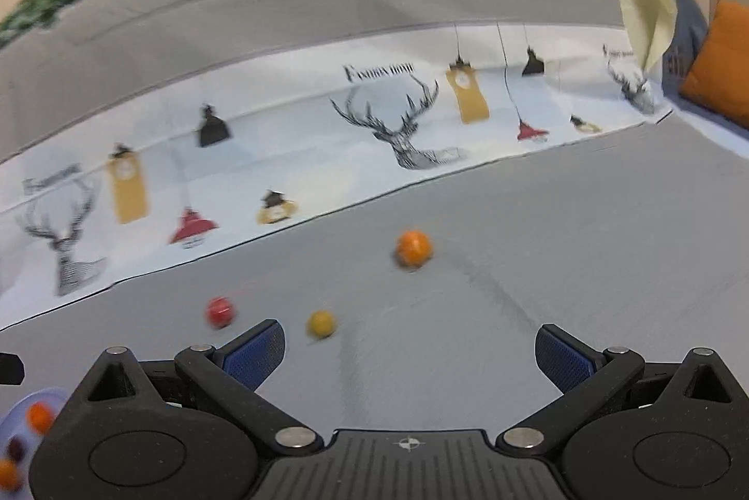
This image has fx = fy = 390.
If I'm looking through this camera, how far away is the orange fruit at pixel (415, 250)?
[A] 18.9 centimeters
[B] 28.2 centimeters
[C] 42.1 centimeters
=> [C]
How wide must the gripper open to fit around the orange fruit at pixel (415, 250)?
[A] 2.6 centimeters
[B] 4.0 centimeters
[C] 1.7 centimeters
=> [B]
